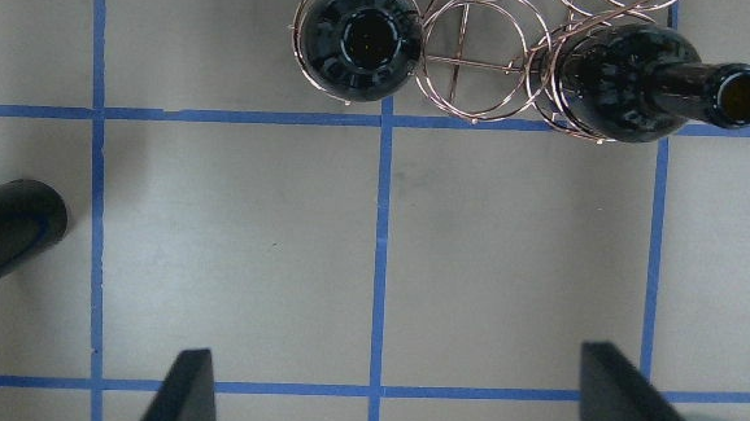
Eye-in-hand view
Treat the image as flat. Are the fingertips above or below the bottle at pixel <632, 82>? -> below
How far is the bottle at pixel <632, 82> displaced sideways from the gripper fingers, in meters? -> 0.146 right
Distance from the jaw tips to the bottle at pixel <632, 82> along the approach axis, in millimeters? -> 181
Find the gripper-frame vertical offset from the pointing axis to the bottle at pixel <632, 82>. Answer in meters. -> 0.073 up
